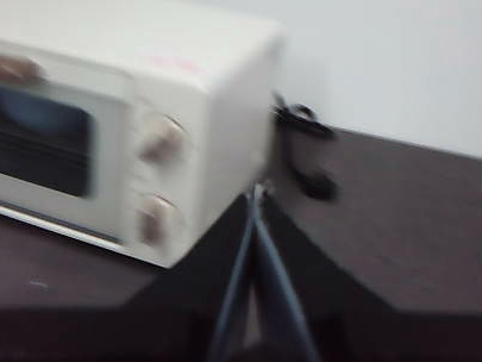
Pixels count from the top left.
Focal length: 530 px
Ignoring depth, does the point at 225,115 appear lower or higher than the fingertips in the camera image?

Higher

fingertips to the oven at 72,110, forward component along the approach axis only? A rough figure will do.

Approximately 29cm

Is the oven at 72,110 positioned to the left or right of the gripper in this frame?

Left

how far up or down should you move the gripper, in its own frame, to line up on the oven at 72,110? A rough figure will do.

9cm down

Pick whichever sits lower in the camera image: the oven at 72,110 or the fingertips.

The fingertips

